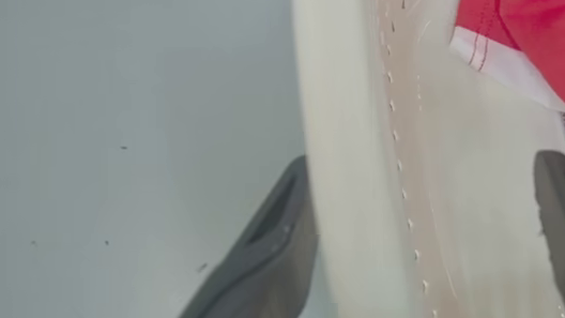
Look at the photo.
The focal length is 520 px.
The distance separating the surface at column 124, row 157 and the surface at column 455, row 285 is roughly fifteen centimetres.
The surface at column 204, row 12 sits twenty-six centimetres from the camera.
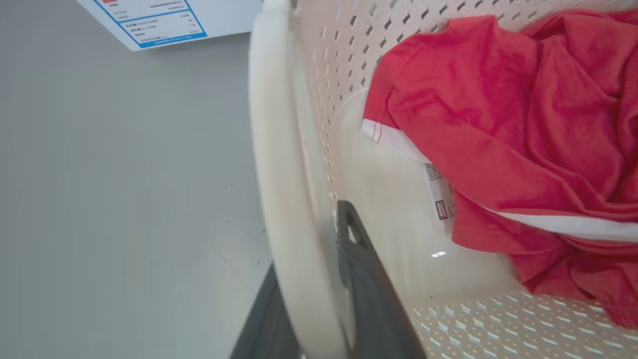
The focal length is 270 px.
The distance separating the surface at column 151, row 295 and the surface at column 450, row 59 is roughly thirty centimetres.
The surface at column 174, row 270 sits twenty-two centimetres from the camera.
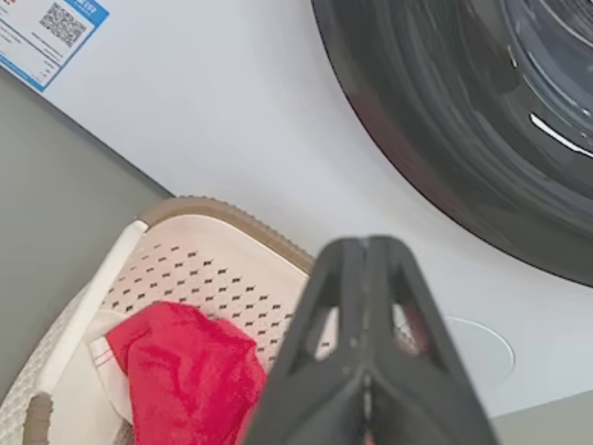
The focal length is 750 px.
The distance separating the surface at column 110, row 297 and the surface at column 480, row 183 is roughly twenty-nine centimetres.
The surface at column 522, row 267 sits sixty centimetres from the camera.
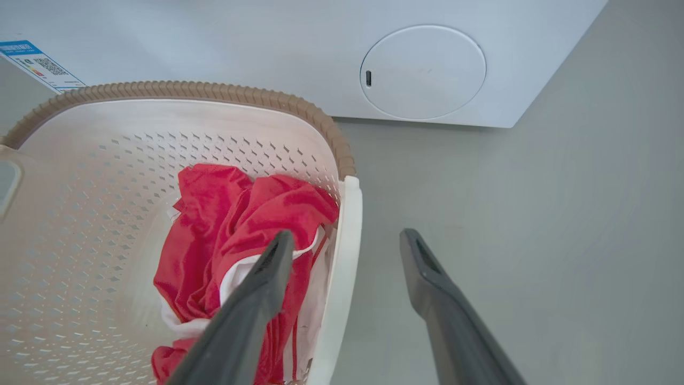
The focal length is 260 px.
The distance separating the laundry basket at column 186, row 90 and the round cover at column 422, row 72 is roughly nineteen centimetres.
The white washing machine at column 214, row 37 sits twenty-three centimetres from the camera.
